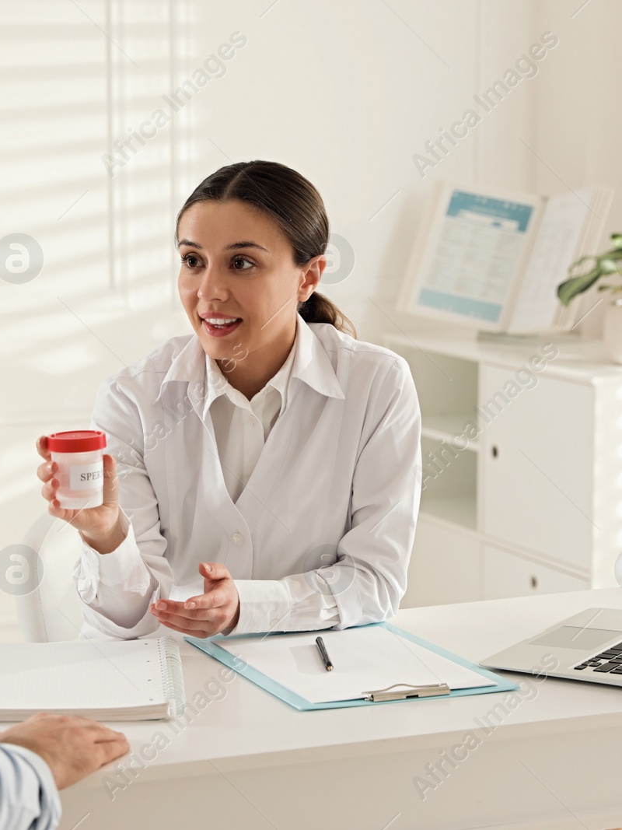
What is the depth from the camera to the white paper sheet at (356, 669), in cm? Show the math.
Edges: (221, 643), (491, 683)
Actual size across the line of sight ≈ 39.6 cm
Apparent size = √((491 − 221)² + (683 − 643)²) = 273 px
Focal length ≈ 1200 px
Depth = focal length × actual size / apparent size = 1200 × 39.6 / 273 = 174.1 cm
